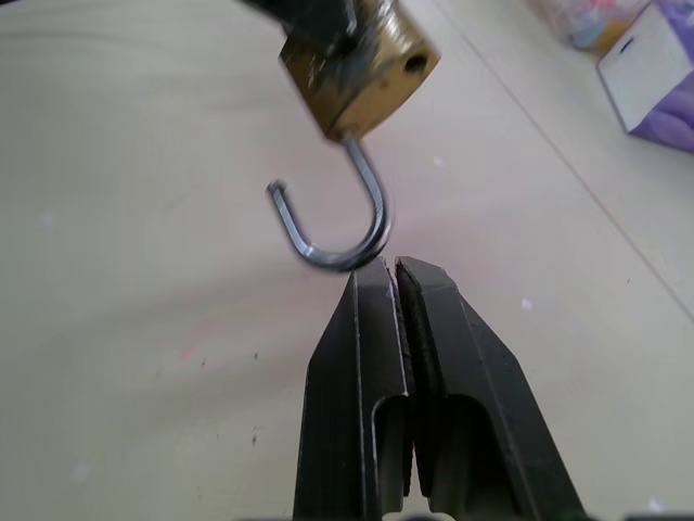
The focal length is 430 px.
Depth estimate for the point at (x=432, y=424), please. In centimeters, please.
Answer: 6.2
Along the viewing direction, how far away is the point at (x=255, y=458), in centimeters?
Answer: 13.6
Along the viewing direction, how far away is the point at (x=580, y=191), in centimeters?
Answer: 26.4
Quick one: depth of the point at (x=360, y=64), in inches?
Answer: 3.3
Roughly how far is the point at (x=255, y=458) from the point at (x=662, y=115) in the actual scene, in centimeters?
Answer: 32.8
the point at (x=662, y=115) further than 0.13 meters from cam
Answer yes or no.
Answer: yes
